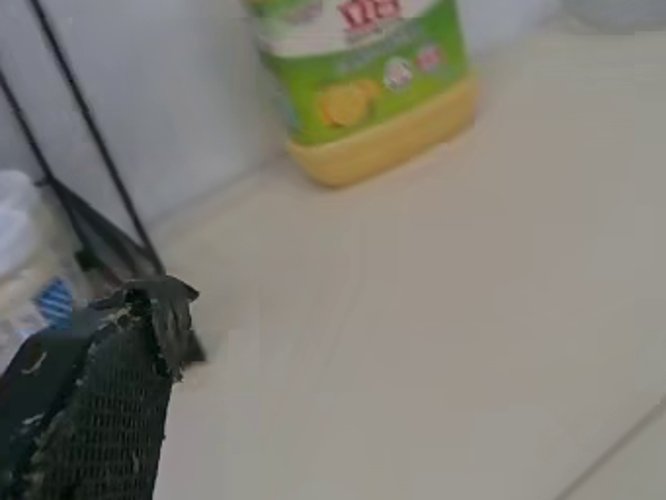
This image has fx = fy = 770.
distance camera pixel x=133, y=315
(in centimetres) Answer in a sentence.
Along the camera's viewing axis, pixel x=133, y=315 is 9.0 cm out.

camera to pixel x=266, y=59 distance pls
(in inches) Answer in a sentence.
Along the camera's viewing axis, pixel x=266, y=59 is 20.0 in out.

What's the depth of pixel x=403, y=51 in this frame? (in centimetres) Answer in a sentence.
Seen from the camera, pixel x=403, y=51 lies at a depth of 51.7 cm.

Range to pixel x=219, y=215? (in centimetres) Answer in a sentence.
Seen from the camera, pixel x=219, y=215 lies at a depth of 57.1 cm.

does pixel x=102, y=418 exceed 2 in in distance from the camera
yes

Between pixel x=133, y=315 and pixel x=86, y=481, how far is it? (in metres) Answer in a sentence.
A string stretched from pixel x=86, y=481 to pixel x=133, y=315 would measure 0.022 m.

